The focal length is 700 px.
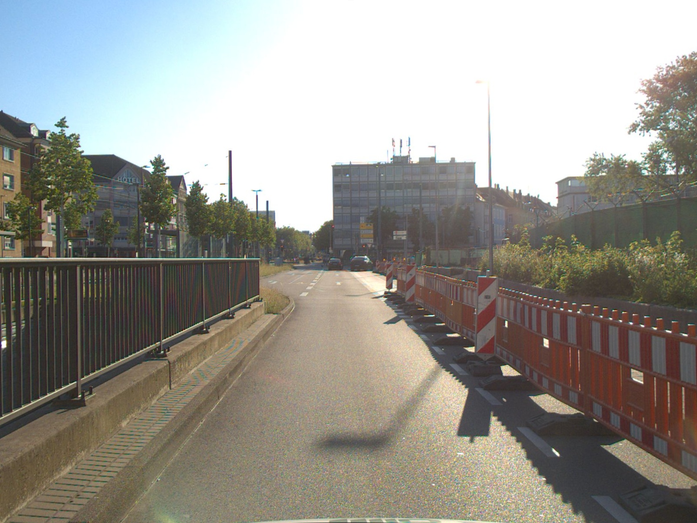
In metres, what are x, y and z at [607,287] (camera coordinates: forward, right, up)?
(14.06, 5.17, -0.50)

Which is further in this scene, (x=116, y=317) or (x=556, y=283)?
(x=556, y=283)

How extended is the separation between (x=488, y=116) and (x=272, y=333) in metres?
19.3

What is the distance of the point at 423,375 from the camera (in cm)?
958

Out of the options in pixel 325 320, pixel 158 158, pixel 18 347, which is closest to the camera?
pixel 18 347

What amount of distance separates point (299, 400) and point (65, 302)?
3364 mm

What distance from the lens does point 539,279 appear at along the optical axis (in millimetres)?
20063

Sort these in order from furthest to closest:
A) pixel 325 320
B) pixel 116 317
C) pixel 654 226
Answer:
pixel 654 226 > pixel 325 320 > pixel 116 317

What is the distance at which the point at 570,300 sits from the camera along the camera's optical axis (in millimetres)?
15800

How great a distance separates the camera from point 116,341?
19.8 feet

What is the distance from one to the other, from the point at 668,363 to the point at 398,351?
6872 mm

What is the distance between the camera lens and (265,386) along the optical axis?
27.5ft

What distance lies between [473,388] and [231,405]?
2954 millimetres

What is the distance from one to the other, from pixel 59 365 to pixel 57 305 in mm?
402

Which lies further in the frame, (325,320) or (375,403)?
(325,320)

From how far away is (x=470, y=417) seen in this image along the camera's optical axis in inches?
274

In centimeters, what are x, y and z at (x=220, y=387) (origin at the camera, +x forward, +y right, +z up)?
(766, -139, -130)

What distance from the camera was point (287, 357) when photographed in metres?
11.0

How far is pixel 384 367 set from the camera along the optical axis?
33.0ft

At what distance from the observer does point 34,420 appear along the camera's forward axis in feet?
15.0

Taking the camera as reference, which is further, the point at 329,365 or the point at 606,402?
the point at 329,365

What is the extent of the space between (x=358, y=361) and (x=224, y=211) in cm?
4271

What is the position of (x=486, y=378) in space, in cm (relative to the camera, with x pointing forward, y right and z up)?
(887, 173, -140)
